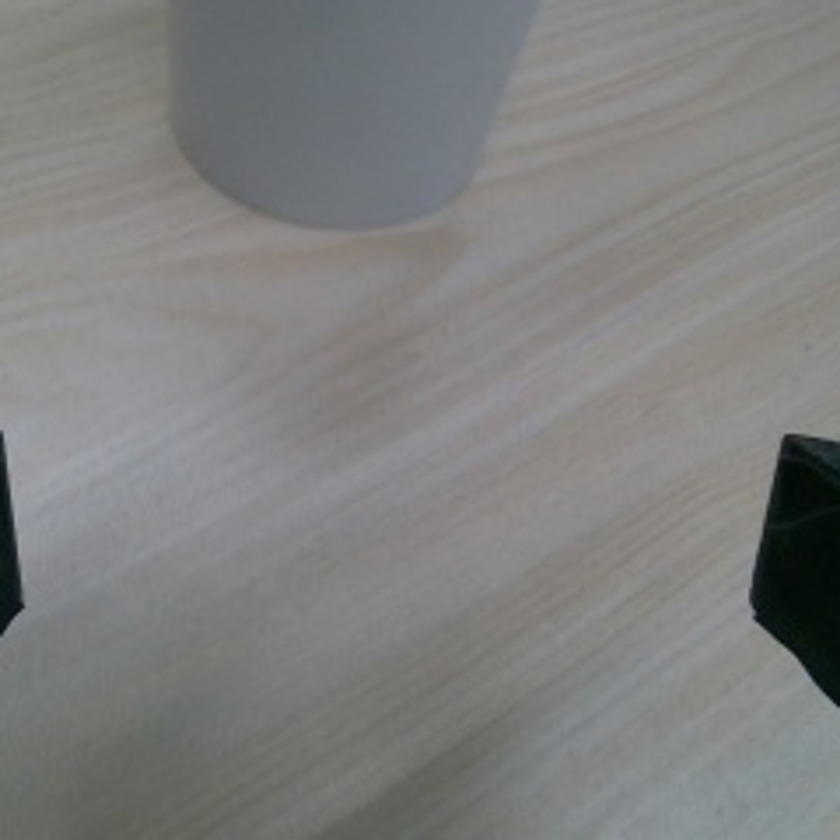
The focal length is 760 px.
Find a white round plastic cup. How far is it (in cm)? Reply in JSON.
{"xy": [337, 96], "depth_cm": 15.7}
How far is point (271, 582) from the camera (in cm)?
13.6
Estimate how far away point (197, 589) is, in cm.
13.4
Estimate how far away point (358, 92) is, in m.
0.156
